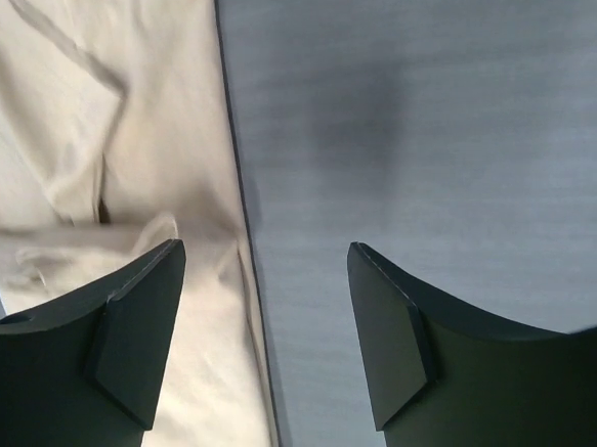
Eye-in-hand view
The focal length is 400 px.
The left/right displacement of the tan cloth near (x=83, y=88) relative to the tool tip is 3.9 in to the left.
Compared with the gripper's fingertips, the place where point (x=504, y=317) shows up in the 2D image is lower.
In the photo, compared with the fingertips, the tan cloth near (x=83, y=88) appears higher.
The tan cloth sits 8.6 in from the camera.
